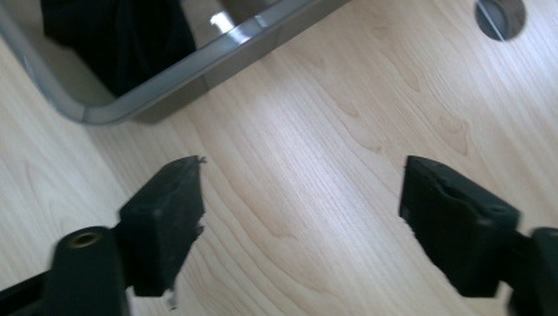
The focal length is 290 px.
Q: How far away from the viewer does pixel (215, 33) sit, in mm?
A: Close to 216 mm.
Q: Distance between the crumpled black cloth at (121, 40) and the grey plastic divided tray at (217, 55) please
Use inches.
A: Approximately 4.0 in.
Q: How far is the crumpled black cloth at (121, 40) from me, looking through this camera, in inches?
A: About 7.9 in from the camera.
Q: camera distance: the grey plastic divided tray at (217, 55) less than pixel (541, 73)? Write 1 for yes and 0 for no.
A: 1
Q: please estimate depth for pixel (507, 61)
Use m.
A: Roughly 0.245 m from the viewpoint.
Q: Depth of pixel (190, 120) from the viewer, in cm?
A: Approximately 21.2 cm.
